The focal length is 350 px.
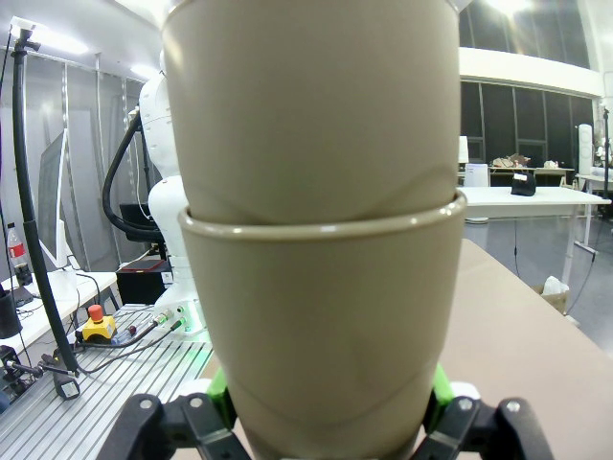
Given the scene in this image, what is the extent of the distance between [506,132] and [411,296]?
652.0 centimetres

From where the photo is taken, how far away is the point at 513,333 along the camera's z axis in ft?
1.53

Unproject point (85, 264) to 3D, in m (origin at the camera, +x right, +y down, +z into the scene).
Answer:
(-2.609, 0.260, 3.494)

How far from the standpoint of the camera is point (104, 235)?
153.17 inches

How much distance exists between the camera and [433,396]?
99 millimetres

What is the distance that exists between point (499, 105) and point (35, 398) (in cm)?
662.3

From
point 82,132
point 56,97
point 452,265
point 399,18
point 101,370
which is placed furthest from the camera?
point 82,132

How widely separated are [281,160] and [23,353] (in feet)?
3.00

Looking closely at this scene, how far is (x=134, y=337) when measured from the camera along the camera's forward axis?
80.6 centimetres

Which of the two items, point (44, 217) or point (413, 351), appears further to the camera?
point (44, 217)

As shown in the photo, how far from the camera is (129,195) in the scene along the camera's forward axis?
14.416 ft

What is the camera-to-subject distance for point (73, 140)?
320.5 cm

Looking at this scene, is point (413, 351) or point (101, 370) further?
point (101, 370)

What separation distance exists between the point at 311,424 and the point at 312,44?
0.288 ft

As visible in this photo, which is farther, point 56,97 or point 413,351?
point 56,97

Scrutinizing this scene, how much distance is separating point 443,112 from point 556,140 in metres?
7.04

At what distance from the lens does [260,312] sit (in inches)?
2.81

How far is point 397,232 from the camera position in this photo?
2.51 inches

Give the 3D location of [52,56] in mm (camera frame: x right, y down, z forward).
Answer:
(-2805, -2053, 2638)

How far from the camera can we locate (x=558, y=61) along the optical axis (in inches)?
172.78

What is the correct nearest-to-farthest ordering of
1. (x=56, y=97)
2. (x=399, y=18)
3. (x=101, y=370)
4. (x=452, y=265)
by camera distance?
1. (x=399, y=18)
2. (x=452, y=265)
3. (x=101, y=370)
4. (x=56, y=97)

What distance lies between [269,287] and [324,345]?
18 millimetres

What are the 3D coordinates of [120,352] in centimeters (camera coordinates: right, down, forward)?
(-47.0, 27.8, 75.3)
